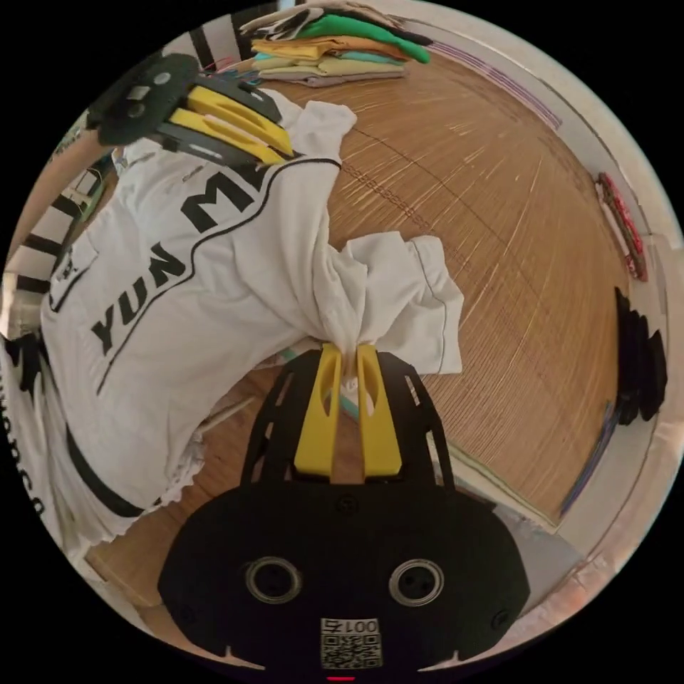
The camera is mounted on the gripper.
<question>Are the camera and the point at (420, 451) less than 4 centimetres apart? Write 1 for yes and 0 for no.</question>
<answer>0</answer>
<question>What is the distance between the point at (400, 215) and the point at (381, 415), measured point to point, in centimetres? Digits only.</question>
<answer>24.0</answer>
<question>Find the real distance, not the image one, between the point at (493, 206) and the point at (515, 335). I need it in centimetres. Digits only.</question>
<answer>21.7</answer>
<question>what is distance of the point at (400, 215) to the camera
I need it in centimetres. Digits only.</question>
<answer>21.0</answer>
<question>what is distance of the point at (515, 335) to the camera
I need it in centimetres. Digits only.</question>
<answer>22.8</answer>
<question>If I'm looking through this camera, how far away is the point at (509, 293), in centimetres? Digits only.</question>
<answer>22.5</answer>
